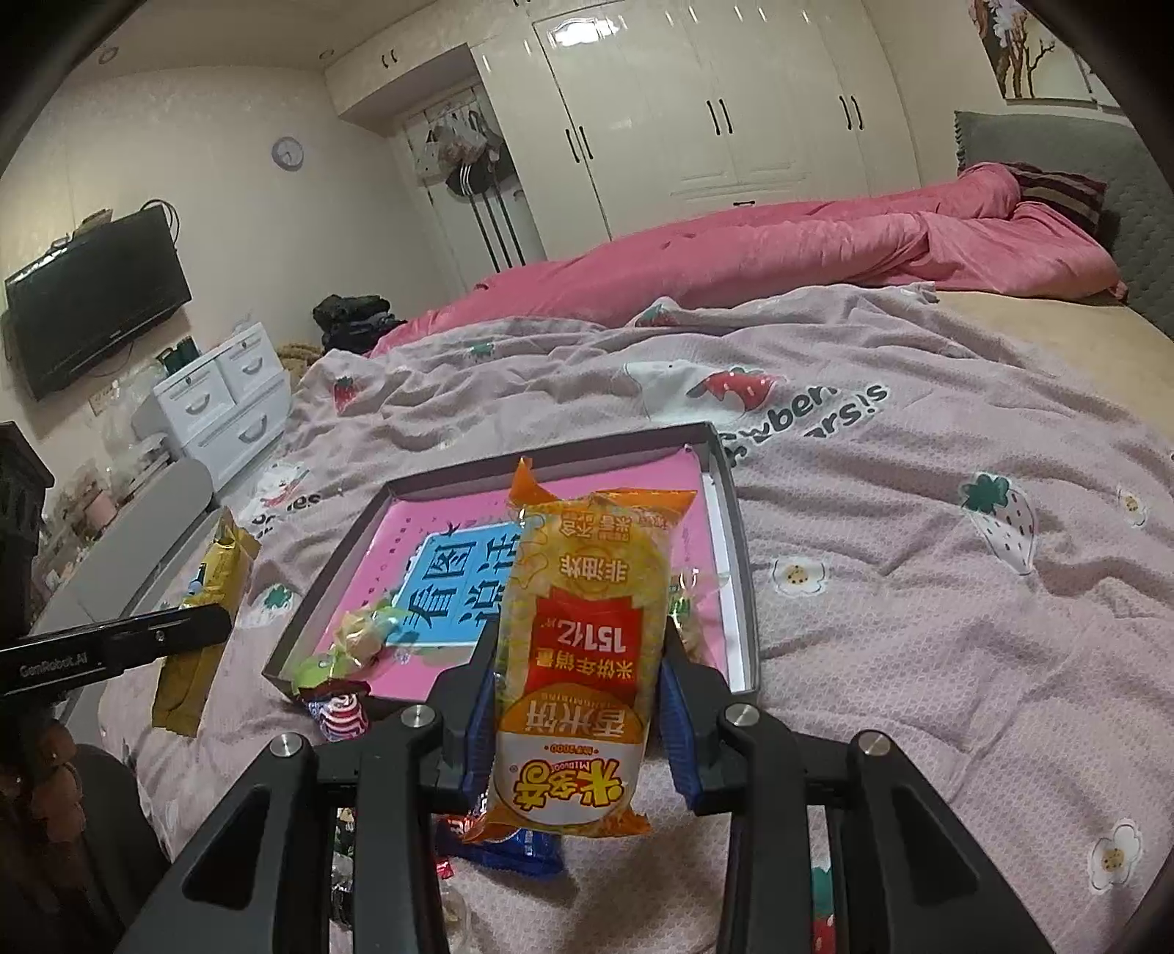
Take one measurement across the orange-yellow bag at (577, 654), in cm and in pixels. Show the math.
Physical size ~ 3.6 cm
Opposite edges: (498, 644), (658, 665)
Apparent size = sqrt((658 - 498)**2 + (665 - 644)**2) = 161 px
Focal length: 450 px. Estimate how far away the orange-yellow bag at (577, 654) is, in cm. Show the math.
Depth = focal length * physical size / apparent size = 450 * 3.6 / 161 = 10.1 cm
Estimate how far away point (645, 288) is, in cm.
63.9
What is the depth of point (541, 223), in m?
2.229
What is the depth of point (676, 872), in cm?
13.0
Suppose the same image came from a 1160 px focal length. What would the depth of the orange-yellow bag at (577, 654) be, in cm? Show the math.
Depth = focal length * physical size / apparent size = 1160 * 3.6 / 161 = 25.9 cm
